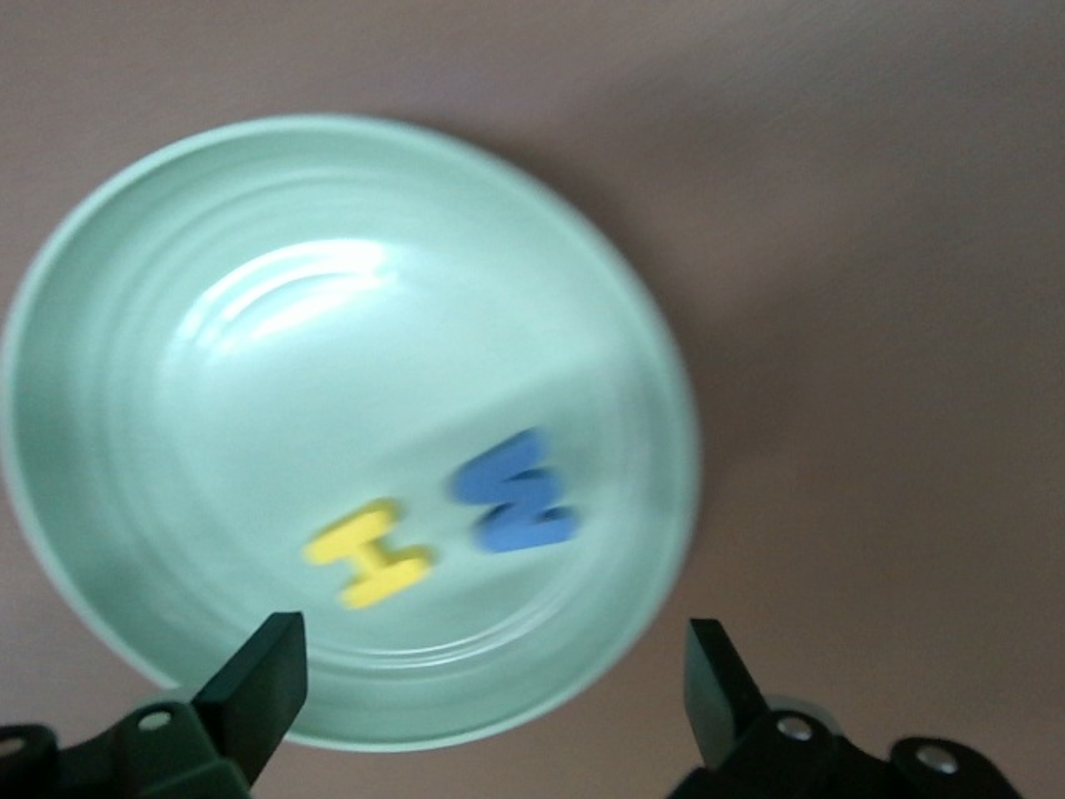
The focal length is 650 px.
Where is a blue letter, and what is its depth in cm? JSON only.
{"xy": [518, 495], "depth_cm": 20.3}
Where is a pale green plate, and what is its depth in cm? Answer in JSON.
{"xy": [333, 333], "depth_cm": 19.5}
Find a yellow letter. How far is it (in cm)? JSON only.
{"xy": [370, 555], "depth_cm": 21.2}
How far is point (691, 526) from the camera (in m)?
0.220
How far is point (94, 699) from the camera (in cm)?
24.6
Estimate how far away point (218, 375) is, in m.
0.199
